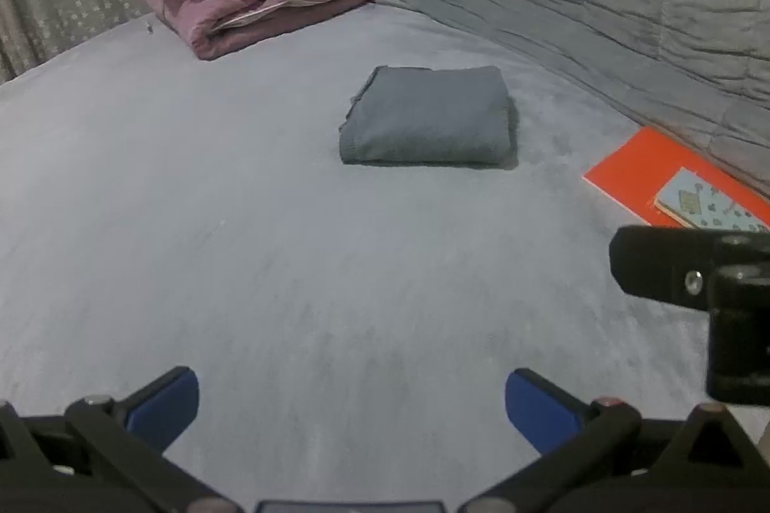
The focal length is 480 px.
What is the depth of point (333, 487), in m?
0.30
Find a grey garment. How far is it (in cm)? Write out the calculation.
Position in the image: (410, 115)
Edge pixels: (347, 115), (510, 115)
Apparent size = 510 - 347 = 163 px
Real size ≈ 19.6 cm
Distance from the camera = focal length × real size / apparent size = 480 × 19.6 / 163 = 57.7 cm
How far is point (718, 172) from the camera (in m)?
0.44
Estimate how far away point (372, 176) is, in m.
0.54
